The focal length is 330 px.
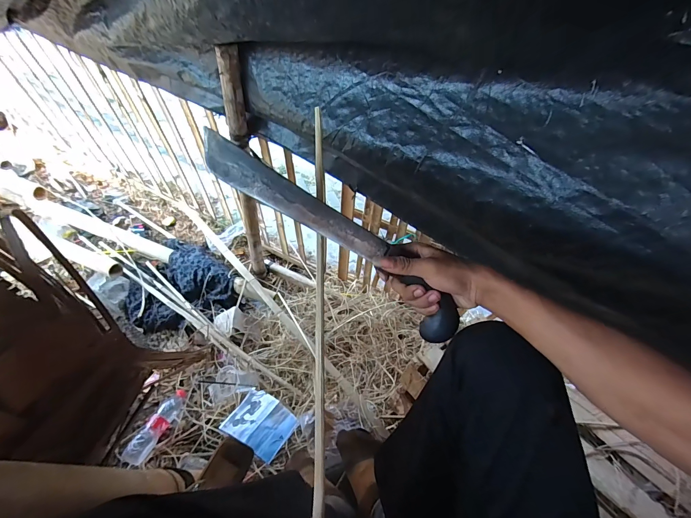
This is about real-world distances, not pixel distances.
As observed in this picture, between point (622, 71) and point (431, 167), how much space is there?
266mm

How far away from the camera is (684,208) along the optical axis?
395 mm

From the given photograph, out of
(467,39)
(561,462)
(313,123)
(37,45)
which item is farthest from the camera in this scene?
(37,45)

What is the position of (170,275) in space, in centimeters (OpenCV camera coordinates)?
(-70.5, 6.5, 130.6)

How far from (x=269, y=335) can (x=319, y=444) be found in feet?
3.22

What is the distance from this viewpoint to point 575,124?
0.46 metres

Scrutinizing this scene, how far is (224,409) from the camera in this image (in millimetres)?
1053

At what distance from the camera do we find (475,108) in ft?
1.74

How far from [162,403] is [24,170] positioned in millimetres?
1471

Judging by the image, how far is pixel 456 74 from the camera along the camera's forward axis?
53.2 centimetres

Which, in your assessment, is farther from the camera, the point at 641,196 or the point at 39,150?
the point at 39,150

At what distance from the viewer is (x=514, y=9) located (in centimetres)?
35.5

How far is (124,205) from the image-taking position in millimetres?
1572

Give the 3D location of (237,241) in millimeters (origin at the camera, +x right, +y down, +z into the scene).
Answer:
(-500, -79, 1501)

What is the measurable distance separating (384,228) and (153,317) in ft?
3.02

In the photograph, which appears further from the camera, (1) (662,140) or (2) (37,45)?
(2) (37,45)

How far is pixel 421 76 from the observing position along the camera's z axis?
564 mm

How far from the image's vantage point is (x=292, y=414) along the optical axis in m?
1.01

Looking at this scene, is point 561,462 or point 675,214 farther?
point 675,214

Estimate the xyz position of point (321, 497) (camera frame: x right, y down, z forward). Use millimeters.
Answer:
(-20, 203, 278)

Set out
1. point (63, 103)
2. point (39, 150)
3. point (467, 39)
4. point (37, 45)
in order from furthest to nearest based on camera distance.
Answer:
point (39, 150), point (63, 103), point (37, 45), point (467, 39)

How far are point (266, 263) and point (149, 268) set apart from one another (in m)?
0.47

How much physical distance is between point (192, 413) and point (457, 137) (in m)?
1.11
